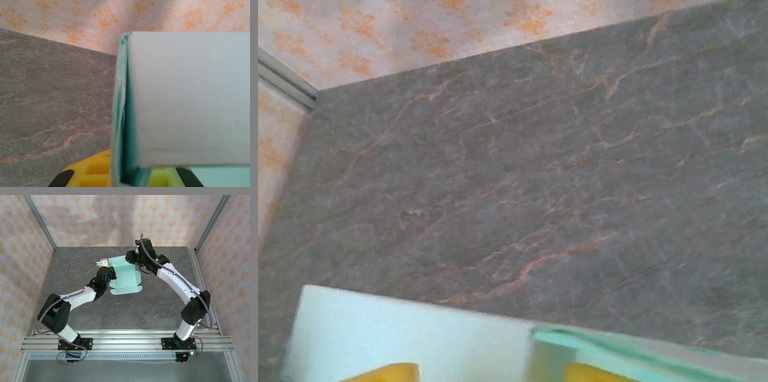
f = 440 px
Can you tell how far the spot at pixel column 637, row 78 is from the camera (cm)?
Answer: About 44.4 cm
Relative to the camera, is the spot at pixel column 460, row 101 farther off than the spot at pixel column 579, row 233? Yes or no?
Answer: Yes
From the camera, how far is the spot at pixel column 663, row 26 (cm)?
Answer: About 45.5 cm
